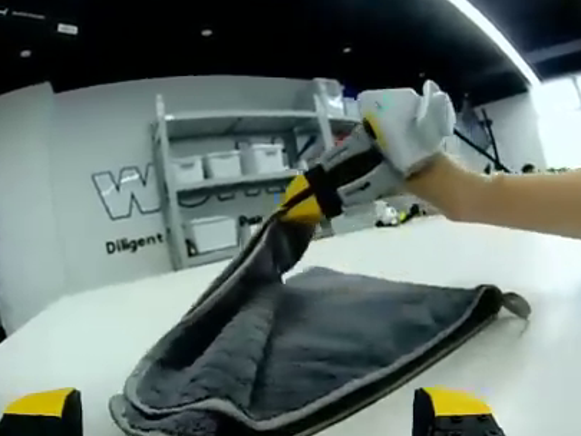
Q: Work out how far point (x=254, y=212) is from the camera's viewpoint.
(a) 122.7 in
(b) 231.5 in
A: (a) 122.7 in
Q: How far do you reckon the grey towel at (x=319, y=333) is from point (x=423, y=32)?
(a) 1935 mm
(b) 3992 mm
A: (b) 3992 mm
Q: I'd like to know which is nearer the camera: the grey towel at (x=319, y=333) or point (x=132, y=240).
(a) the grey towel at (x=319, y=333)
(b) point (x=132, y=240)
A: (a) the grey towel at (x=319, y=333)
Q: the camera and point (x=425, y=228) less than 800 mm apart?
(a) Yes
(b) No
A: (b) No
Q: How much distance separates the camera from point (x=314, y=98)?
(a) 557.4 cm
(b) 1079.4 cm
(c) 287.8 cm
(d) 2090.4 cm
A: (c) 287.8 cm
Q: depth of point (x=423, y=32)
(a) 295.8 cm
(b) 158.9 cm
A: (a) 295.8 cm
